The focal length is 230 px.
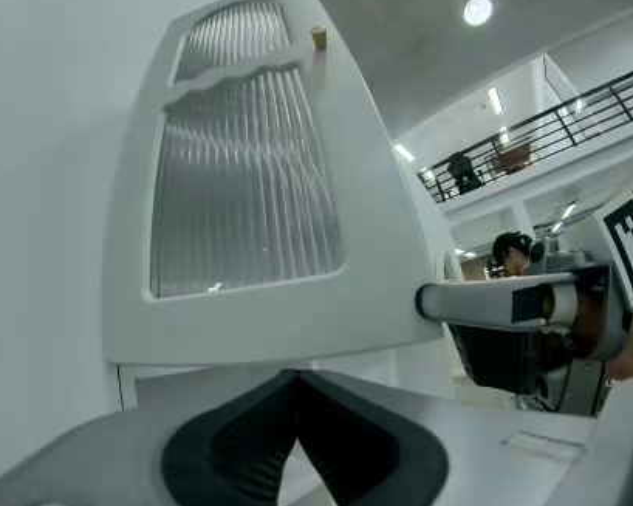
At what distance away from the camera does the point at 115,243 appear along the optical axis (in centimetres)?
19.8

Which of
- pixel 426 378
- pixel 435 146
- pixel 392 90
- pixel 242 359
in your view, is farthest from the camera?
pixel 435 146

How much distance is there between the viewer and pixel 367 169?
181mm

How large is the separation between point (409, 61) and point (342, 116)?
475.9cm

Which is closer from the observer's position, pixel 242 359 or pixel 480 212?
pixel 242 359

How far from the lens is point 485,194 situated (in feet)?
10.513

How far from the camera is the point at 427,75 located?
11.579ft

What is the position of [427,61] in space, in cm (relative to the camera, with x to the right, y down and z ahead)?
(199.0, -328.5, 324.3)

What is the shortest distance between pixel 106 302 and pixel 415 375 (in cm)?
107.6

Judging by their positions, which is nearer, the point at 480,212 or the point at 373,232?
the point at 373,232

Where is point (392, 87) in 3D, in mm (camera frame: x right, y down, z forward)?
(1510, -3161, 3920)

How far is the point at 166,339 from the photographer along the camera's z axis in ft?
0.516

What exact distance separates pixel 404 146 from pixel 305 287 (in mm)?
6188

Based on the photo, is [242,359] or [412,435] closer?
[412,435]

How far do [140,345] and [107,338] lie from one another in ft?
0.181

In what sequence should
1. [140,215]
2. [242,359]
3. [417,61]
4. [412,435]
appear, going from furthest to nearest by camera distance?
[417,61] → [140,215] → [242,359] → [412,435]

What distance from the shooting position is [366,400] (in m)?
0.076

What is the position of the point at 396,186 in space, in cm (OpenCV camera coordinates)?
(6.2, -5.1, 17.5)

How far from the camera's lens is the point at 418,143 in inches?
203.65

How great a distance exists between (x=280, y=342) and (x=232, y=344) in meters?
0.035

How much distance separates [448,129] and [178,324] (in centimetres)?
619.2

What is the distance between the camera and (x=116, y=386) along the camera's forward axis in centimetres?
16.7

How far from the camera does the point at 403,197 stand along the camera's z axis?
0.172 meters
